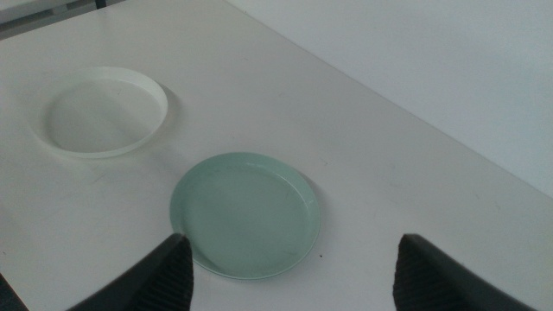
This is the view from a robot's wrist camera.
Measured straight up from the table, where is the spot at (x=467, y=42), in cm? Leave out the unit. 15.3
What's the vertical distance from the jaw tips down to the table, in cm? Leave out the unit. 32.8
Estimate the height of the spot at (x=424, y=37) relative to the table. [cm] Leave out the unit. 13.0
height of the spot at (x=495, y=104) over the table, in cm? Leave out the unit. 8.8
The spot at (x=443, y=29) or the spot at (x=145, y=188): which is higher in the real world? spot at (x=443, y=29)
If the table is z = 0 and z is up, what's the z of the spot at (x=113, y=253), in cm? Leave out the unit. 0.0
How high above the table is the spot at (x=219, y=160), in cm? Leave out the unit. 1.7
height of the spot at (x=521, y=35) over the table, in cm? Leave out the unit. 19.3
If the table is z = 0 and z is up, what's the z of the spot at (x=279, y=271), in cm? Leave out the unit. 1.5
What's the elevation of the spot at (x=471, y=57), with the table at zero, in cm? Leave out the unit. 13.6
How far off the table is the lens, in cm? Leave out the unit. 43.7
